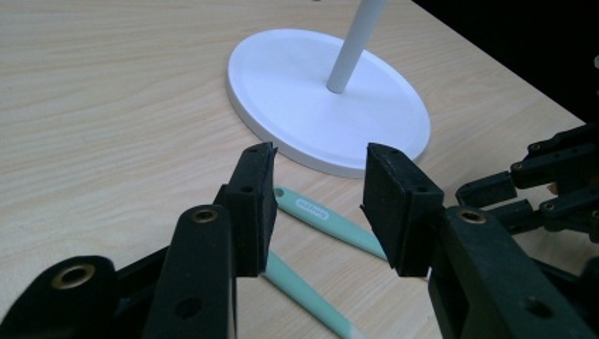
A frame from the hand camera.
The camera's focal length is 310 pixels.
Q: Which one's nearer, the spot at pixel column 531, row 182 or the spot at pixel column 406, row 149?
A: The spot at pixel column 531, row 182.
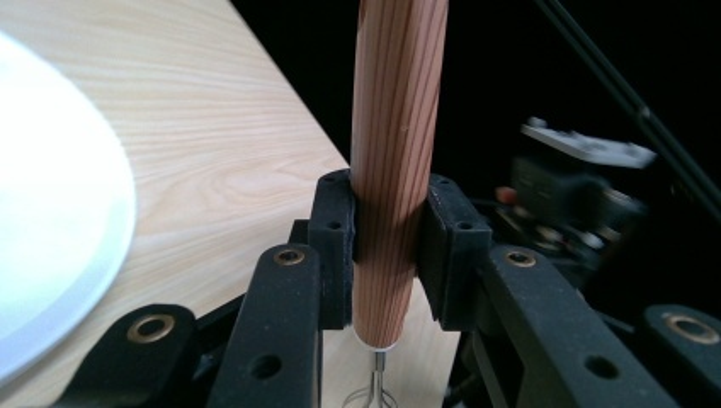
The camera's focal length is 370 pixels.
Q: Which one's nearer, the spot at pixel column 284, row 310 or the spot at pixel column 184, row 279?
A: The spot at pixel column 284, row 310.
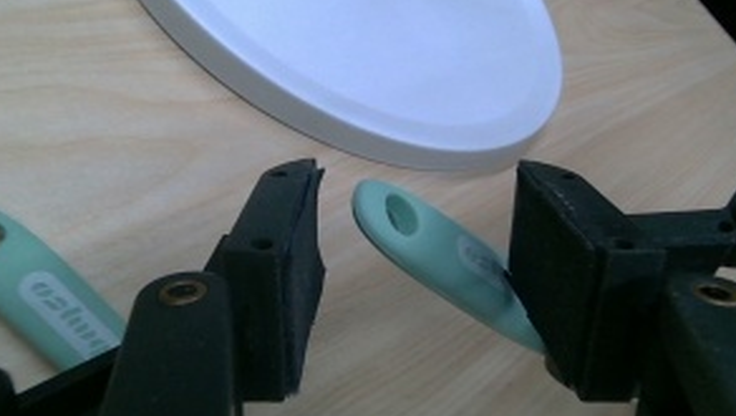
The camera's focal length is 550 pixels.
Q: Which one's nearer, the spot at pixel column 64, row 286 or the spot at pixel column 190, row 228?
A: The spot at pixel column 64, row 286.
